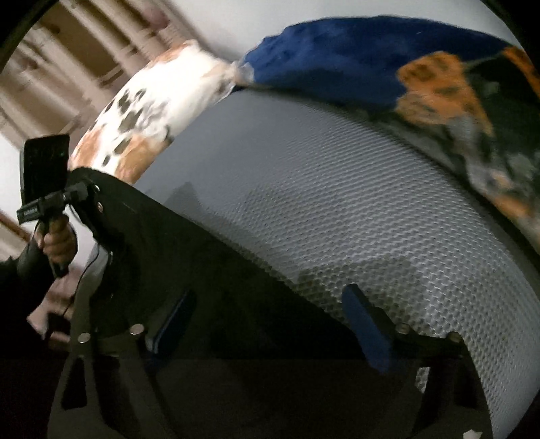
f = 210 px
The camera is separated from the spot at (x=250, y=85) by 31.2 cm.
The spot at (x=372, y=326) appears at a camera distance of 7.2 cm.
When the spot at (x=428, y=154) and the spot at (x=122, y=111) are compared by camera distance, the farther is the spot at (x=122, y=111).
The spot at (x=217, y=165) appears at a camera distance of 26.2 cm.
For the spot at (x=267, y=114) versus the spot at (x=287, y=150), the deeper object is the spot at (x=267, y=114).
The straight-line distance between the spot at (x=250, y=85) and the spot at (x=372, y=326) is 39.2 cm.
